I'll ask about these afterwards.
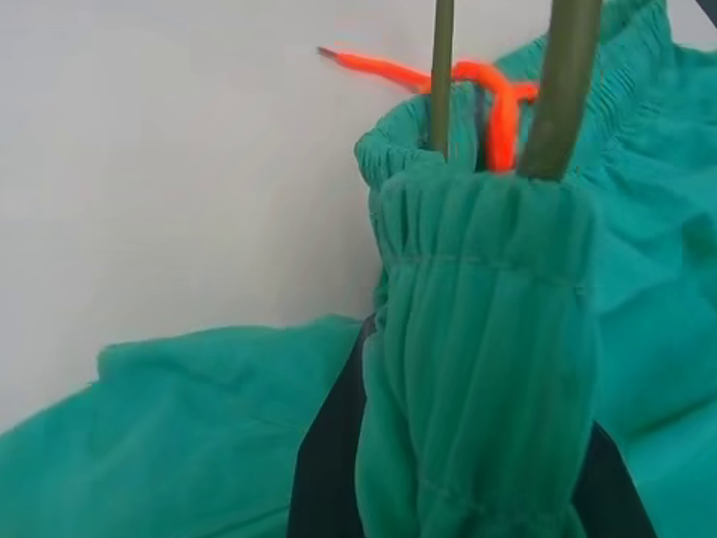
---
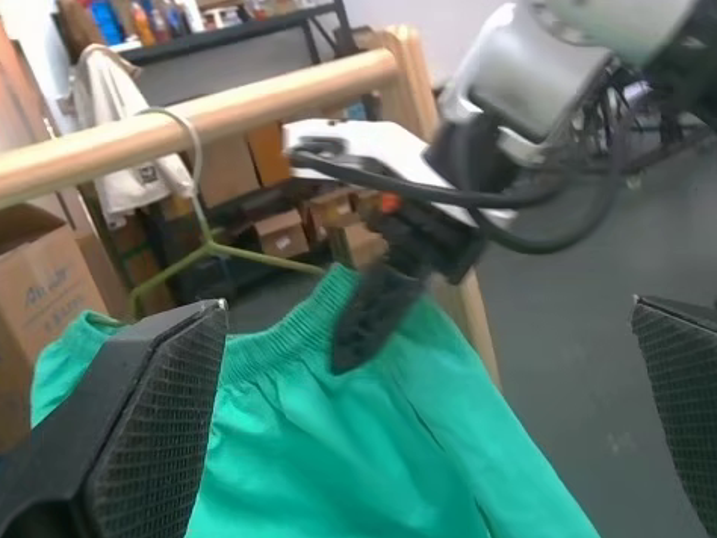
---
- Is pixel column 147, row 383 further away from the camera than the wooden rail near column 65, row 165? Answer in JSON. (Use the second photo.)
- {"answer": false}
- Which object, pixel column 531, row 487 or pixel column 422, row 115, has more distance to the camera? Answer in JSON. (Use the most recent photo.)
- {"answer": "pixel column 422, row 115"}
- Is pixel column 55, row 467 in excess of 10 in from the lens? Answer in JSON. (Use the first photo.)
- {"answer": false}
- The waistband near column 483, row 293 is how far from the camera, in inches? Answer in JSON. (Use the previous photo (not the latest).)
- {"answer_in": 2.2}
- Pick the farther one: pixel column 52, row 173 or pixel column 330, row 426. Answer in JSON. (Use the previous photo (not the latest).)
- {"answer": "pixel column 52, row 173"}
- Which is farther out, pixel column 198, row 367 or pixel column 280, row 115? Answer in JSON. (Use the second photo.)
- {"answer": "pixel column 280, row 115"}
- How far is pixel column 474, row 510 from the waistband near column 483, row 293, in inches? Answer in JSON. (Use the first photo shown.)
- {"answer_in": 0.8}
